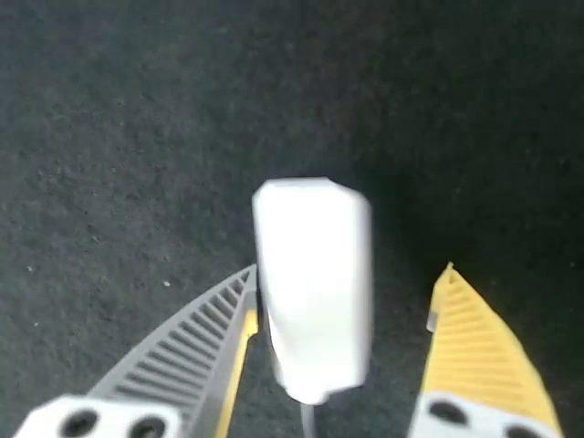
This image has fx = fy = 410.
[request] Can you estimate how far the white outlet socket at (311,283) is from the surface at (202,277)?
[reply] Estimated: 50 mm.
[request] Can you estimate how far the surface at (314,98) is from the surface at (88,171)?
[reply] Estimated: 82 mm.
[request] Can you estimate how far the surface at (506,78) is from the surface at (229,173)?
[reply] Estimated: 85 mm.
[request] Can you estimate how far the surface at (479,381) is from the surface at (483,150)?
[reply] Estimated: 66 mm.
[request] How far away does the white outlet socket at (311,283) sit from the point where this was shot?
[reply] Around 111 mm.
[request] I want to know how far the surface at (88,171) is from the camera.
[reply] The camera is 145 mm from the surface at (88,171).
